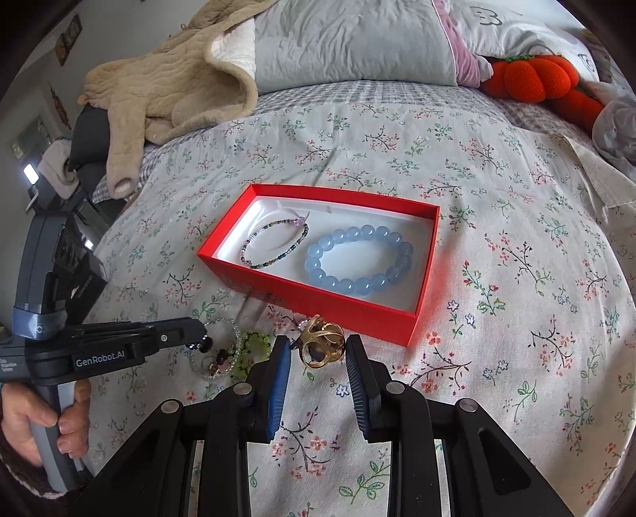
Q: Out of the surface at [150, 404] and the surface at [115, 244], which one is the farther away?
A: The surface at [115, 244].
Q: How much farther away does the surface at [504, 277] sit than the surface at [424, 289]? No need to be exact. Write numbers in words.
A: Four centimetres.
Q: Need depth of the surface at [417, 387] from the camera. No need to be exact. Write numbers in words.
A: Fifteen centimetres.
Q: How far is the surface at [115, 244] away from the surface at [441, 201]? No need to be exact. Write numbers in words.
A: Fifty-seven centimetres.
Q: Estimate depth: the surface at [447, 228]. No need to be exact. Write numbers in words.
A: Twenty-one centimetres.
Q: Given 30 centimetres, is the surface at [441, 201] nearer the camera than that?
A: Yes.
